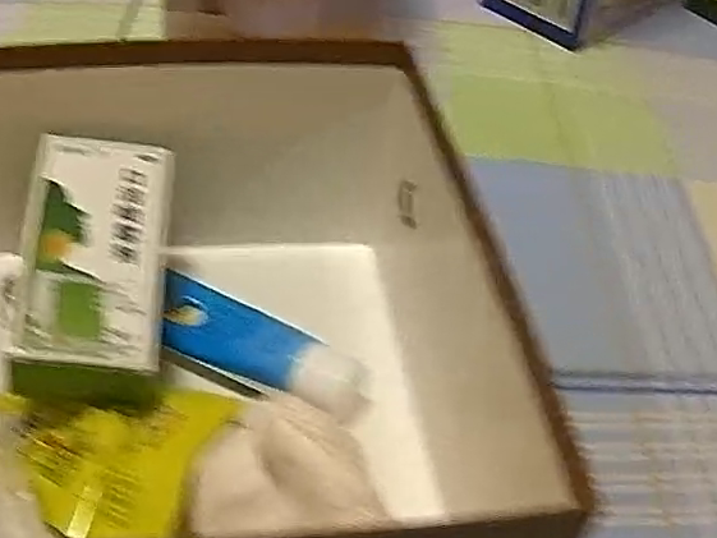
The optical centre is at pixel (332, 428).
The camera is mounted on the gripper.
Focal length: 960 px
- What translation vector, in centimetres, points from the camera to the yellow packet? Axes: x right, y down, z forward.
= (-6.5, 3.1, 34.2)
